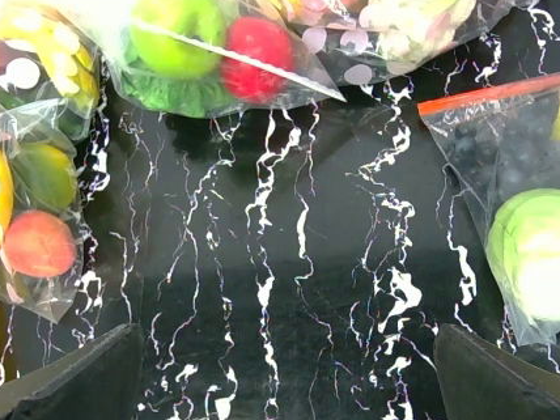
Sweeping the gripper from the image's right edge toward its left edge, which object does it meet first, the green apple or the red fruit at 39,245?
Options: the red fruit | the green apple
the green apple

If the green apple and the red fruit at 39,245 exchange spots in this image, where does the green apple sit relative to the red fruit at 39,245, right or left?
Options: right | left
left

